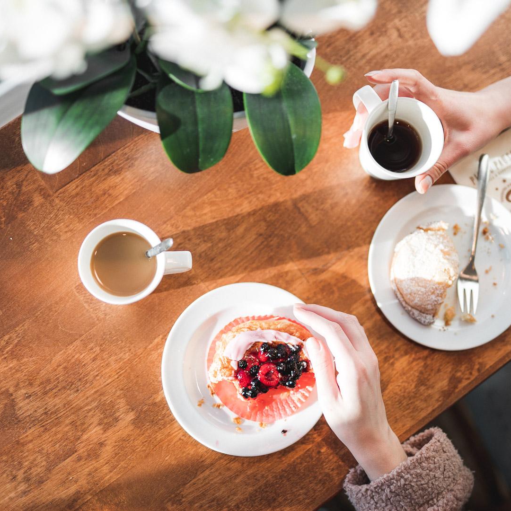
<question>Planning a pinch grasp on the cup of coffee with milk at (127, 261): how wide is it?
A. 2.6cm
B. 8.2cm
C. 14.5cm
D. 4.6cm</question>
<answer>B</answer>
<question>Let's figure out how wide the white coffee cup at (151, 237) is.
A. 2.3cm
B. 3.4cm
C. 7.8cm
D. 5.2cm</question>
<answer>C</answer>
<question>What does the white ceramic plate at (196, 378) measure across?
A. 10.9cm
B. 16.8cm
C. 7.1cm
D. 25.9cm</question>
<answer>B</answer>
<question>how long the white flower pot is?
A. 8.3cm
B. 14.0cm</question>
<answer>B</answer>
<question>Of the white coffee cup at (151, 237) and the white flower pot, which one is farther from the camera?
A. the white flower pot
B. the white coffee cup</question>
<answer>B</answer>
